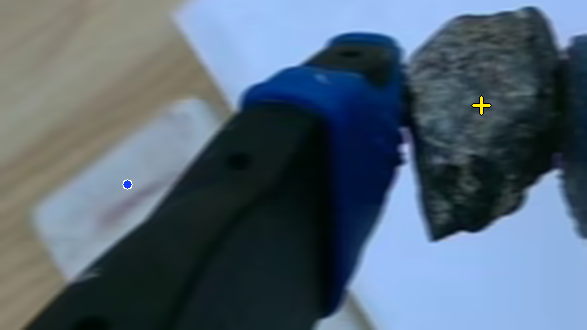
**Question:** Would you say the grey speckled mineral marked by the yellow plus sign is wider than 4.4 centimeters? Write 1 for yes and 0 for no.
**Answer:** 0

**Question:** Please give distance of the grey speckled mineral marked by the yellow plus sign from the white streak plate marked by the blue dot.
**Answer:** 16 centimeters.

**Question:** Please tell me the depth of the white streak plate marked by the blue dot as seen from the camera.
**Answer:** 26 centimeters.

